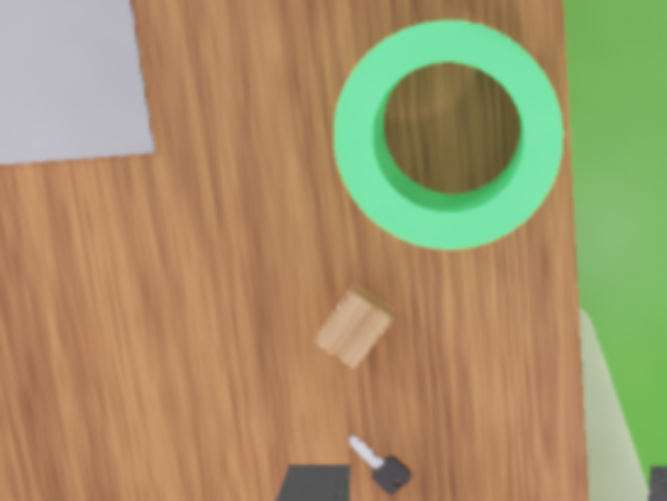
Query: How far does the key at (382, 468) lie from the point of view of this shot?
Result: About 0.545 m
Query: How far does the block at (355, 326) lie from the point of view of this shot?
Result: About 0.509 m
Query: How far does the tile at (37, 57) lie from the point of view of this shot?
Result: About 0.515 m
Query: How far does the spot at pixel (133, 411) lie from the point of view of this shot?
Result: About 0.564 m
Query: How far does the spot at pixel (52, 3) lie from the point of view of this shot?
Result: About 0.506 m
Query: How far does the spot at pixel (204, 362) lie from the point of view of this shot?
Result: About 0.549 m
